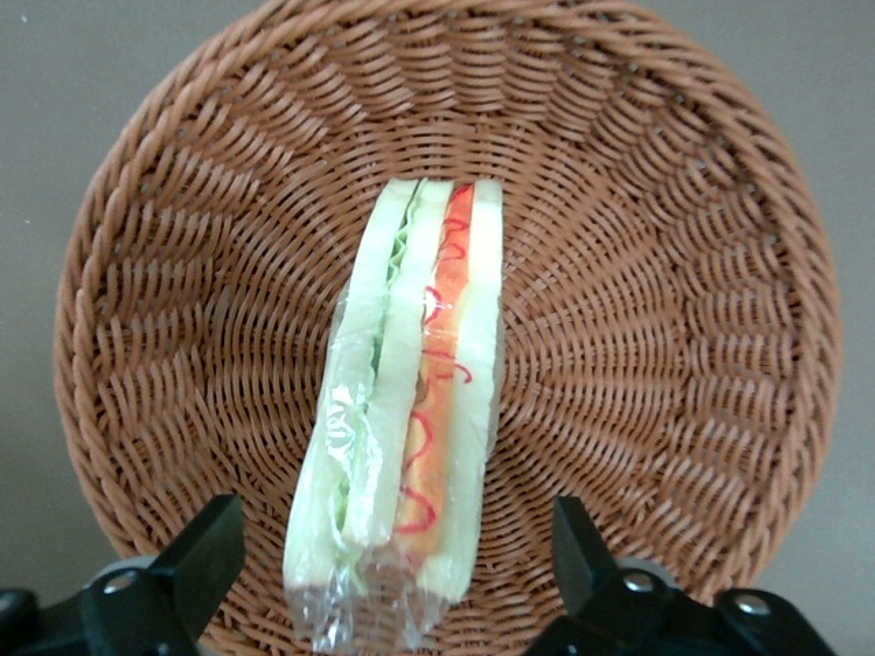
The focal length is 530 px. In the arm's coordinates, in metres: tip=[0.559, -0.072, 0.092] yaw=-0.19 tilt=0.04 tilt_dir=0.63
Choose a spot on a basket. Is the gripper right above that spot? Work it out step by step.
Basket: pixel (673, 315)
Where the gripper would land: (401, 504)
Offset right in the picture ≈ 0.121 m
Offset up in the picture ≈ 0.050 m
Picture right, in the arm's axes = (cos(yaw), sin(yaw)) = (cos(-0.19), sin(-0.19)) = (0.982, -0.189)
Picture up, in the arm's axes = (-sin(yaw), cos(yaw)) = (0.189, 0.982)
Move = offset right × picture right + offset up × picture up = 0.121 × (0.982, -0.189) + 0.050 × (0.189, 0.982) = (0.128, 0.026) m
New position = tip + move = (0.559, -0.072) + (0.128, 0.026) = (0.687, -0.046) m
Distance to move = √(0.128² + 0.026²) = 0.131 m
Lined up (within 0.02 m)? 0.131 ≥ 0.02, so no
